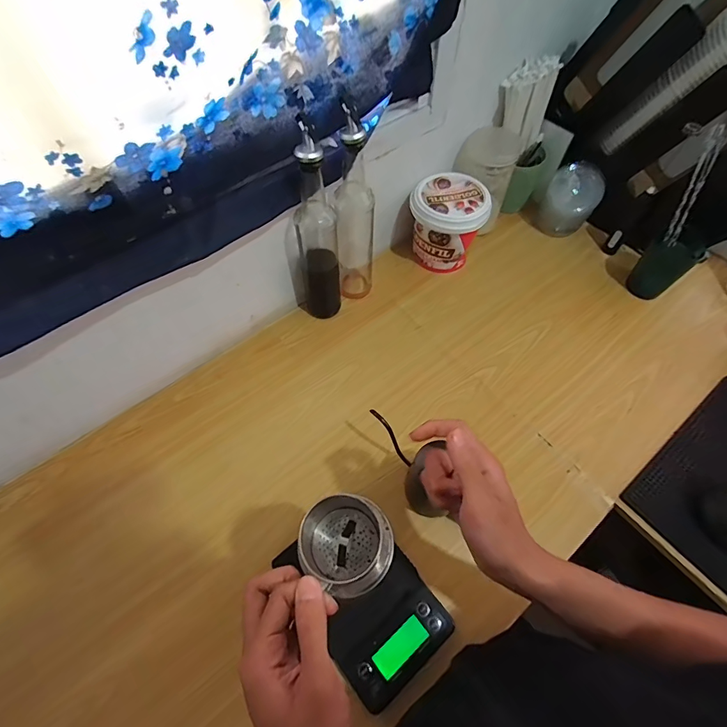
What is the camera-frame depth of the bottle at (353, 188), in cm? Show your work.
Opposite edges: (353, 106), (352, 298)
Actual size parallel to the image plane ≈ 29.2 cm
Size in pixels = sqrt((353 - 352)^2 + (298 - 106)^2) = 192 px
Focal length ≈ 400 px
Depth = focal length * actual size / size in pixels = 400 * 29.2 / 192 = 60.8 cm
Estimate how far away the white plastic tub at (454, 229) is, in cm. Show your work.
Opposite edges: (449, 172), (449, 272)
Actual size parallel to the image plane ≈ 17.9 cm
Size in pixels = 272 - 172 = 100 px
Depth = focal length * actual size / size in pixels = 400 * 17.9 / 100 = 71.6 cm
